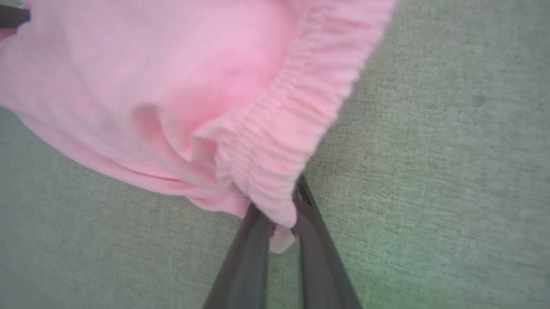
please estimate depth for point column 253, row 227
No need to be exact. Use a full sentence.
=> Measured from the camera, point column 253, row 227 is 7cm away.
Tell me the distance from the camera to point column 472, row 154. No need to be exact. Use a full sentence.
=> Measured from the camera, point column 472, row 154 is 8cm away.
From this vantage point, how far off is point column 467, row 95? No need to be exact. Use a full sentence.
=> Judging by eye, point column 467, row 95 is 9cm from the camera.
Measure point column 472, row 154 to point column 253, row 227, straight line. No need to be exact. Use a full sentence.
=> Point column 472, row 154 and point column 253, row 227 are 9cm apart.
